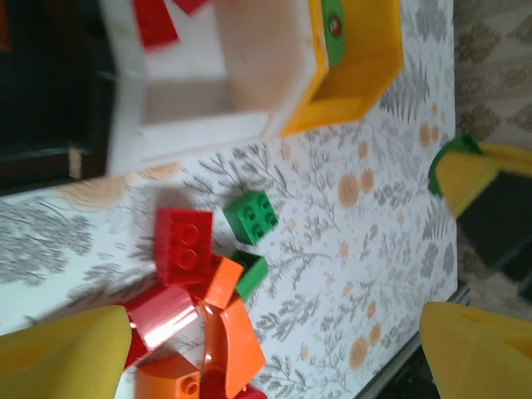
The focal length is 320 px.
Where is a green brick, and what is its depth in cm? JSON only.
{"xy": [252, 216], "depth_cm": 24.7}
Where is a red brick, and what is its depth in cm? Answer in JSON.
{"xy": [184, 245], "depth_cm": 20.8}
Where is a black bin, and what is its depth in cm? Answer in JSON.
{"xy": [41, 100], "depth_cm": 16.8}
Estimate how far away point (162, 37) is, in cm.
18.7
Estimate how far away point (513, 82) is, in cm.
54.9
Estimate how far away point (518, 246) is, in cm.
16.2
